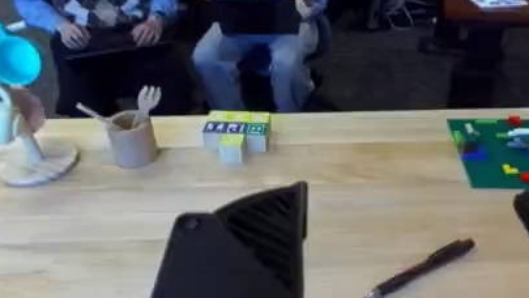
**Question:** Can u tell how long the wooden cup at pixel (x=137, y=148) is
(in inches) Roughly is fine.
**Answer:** around 3 inches

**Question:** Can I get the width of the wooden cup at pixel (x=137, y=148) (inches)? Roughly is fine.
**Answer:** around 2 inches

